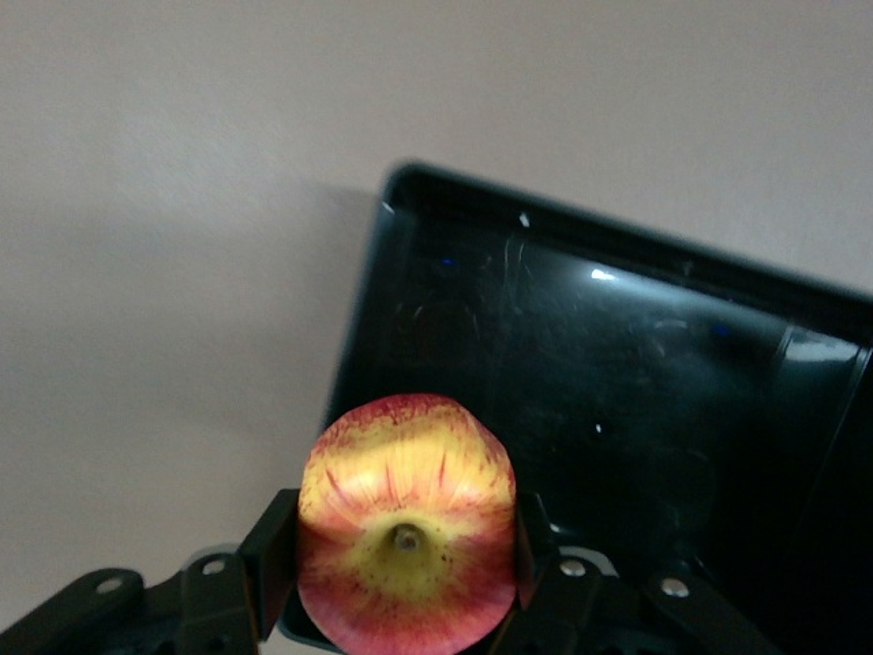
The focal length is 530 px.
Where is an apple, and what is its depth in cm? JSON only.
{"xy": [407, 505], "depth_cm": 13.6}
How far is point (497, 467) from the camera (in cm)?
14.6
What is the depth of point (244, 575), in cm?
11.5
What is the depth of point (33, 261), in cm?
34.1
